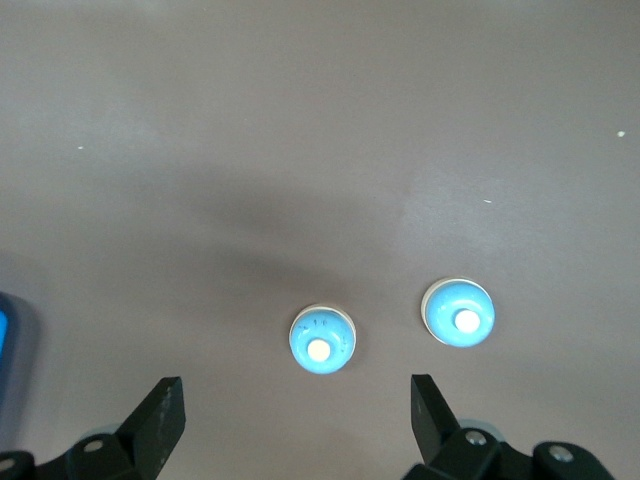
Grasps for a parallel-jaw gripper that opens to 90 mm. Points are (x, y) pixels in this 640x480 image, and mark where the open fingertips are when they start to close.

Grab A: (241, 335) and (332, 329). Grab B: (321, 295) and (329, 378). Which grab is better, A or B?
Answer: B

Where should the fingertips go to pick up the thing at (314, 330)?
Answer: [[282, 323], [364, 350]]

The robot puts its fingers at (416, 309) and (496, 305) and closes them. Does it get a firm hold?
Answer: Yes

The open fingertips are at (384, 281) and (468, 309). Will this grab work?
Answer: No

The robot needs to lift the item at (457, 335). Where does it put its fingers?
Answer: [[421, 338], [489, 279]]

